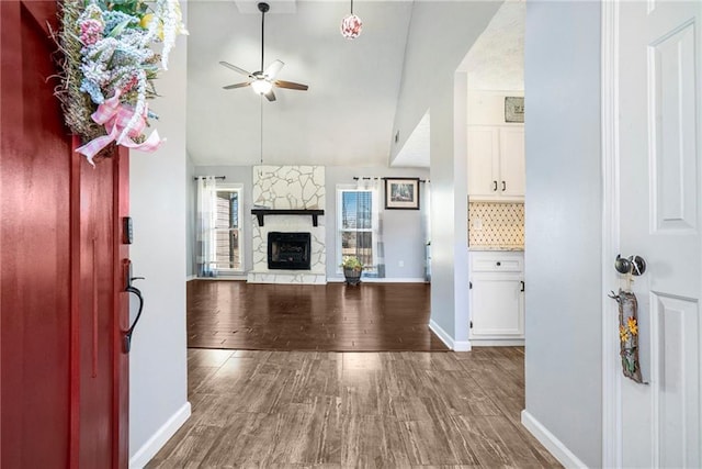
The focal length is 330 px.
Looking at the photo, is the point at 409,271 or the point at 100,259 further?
the point at 409,271

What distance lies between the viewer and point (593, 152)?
1.36 metres

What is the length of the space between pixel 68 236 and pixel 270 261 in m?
6.51

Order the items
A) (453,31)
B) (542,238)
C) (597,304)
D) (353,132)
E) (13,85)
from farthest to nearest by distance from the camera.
(353,132) → (453,31) → (542,238) → (597,304) → (13,85)

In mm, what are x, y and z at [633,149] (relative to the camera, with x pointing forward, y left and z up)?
(1210, -1023, 306)

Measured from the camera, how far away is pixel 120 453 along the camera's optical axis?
115 cm

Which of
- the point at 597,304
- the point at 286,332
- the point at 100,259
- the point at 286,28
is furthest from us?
the point at 286,28

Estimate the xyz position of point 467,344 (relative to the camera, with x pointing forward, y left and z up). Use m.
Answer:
(2.97, -1.04, -0.97)

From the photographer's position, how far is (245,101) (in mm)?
6254

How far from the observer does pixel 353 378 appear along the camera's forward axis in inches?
95.5

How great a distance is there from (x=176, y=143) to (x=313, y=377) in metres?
1.79

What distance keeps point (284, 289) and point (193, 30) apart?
15.1 feet

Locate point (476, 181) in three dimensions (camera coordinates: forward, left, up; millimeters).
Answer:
(3342, -1257, 527)

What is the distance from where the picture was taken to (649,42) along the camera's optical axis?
1.15m

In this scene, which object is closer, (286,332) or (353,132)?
(286,332)

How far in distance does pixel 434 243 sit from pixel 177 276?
105 inches

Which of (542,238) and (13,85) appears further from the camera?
(542,238)

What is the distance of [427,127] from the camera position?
438 cm

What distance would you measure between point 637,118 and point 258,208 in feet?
22.7

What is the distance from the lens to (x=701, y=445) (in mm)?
996

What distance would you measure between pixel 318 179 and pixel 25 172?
6760 millimetres

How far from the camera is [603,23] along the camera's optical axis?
1306 mm

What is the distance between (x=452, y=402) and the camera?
81.7 inches
